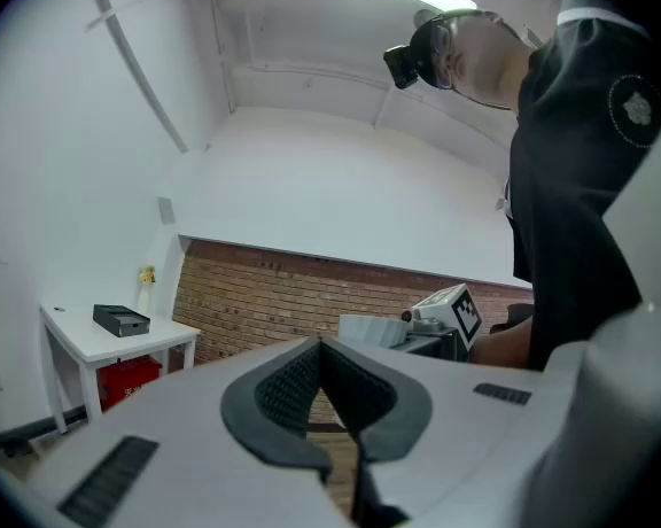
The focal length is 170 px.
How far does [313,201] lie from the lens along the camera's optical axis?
1.359 metres

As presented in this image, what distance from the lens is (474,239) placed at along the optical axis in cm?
155.6

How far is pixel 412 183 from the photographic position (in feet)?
5.187

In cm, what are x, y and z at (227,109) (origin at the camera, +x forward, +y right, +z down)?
(143.3, -121.1, -184.6)

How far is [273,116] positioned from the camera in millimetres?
1555

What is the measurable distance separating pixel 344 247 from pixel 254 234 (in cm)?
69.6

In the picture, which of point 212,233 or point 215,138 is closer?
point 212,233

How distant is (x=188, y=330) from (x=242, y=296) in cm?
47.4

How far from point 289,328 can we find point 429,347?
50.33 inches

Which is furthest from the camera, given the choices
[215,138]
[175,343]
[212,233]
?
[215,138]

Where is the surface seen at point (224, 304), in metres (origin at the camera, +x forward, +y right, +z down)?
(1.247, -0.853, 0.337)

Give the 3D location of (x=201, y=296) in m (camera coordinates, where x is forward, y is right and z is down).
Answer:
(1.228, -1.072, 0.284)

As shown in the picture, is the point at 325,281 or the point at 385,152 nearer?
the point at 325,281

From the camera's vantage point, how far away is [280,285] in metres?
1.352

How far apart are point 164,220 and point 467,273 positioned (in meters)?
2.772

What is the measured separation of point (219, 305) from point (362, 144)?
207.7 cm

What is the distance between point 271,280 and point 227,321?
19.34 inches

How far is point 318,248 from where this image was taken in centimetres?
127.7

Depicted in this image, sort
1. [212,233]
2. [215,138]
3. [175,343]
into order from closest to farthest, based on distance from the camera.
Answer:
[175,343], [212,233], [215,138]

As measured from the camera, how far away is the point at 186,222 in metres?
1.162

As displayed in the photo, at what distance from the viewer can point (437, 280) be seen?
1565 mm

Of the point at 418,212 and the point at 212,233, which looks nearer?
the point at 212,233

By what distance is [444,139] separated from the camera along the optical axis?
1.747 metres
